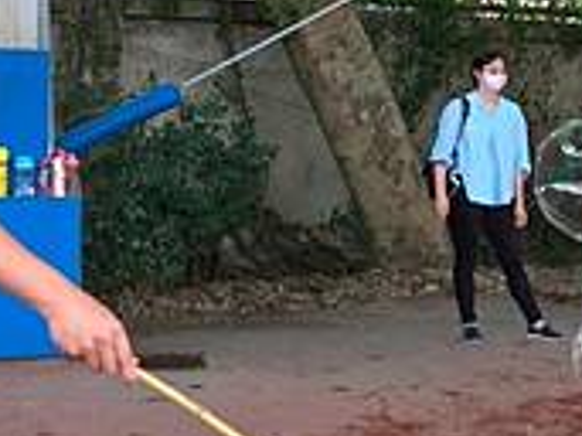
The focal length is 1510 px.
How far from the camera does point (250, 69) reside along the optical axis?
11975 mm

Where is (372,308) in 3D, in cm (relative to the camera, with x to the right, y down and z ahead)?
(58, 64, 1071)

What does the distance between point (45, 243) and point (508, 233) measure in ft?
9.55

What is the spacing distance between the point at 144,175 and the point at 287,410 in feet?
9.72

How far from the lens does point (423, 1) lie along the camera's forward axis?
41.5 feet

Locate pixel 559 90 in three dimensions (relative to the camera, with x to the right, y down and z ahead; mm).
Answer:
(2412, -1144, 13399)

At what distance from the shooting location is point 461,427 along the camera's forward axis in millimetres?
7109

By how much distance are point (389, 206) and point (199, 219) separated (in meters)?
2.00

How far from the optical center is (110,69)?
443 inches

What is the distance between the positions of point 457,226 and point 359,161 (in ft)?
7.72

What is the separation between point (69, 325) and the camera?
251 centimetres

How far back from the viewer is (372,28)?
1252cm

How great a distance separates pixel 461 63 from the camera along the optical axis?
42.2 feet

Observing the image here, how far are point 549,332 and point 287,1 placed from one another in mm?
3327

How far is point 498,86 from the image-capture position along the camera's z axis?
29.8 ft

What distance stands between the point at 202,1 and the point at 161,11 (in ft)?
1.21

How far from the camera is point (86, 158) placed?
32.2 ft

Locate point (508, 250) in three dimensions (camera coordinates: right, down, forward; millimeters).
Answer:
(1363, 202, 9361)
